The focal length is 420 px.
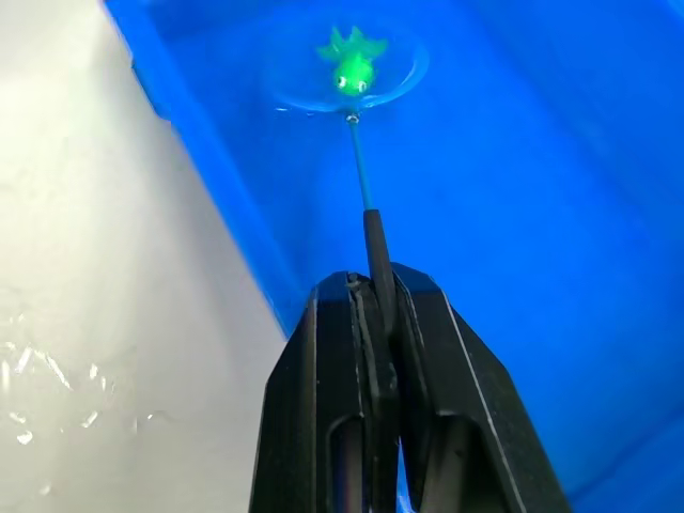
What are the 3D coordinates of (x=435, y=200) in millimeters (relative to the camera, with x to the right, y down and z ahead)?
(41, -23, 185)

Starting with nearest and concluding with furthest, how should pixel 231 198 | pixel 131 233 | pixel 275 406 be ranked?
pixel 275 406 → pixel 231 198 → pixel 131 233

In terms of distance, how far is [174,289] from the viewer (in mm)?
173

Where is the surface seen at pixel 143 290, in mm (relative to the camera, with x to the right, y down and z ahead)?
(-83, 15, 173)

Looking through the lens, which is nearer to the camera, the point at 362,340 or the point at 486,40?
the point at 362,340

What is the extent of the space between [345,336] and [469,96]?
0.177m

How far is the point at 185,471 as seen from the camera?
15.3cm

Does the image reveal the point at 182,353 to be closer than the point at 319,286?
No

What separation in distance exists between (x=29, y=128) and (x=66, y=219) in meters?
0.053

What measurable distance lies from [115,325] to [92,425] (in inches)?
1.50

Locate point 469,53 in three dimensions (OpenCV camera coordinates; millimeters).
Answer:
(64, -101, 210)

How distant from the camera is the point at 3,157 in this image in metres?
0.187

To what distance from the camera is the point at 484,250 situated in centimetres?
18.3

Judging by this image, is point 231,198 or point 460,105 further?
point 460,105

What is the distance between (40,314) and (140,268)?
4.2 centimetres

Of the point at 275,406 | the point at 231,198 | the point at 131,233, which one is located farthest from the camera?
the point at 131,233

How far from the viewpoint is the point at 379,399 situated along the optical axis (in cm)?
6.0

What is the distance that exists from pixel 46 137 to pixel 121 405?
5.05 inches

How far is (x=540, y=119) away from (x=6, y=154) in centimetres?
25.5

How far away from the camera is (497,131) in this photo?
0.203 m

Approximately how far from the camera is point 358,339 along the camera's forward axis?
0.067m

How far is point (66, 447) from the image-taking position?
0.507 ft

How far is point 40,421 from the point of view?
15.6cm
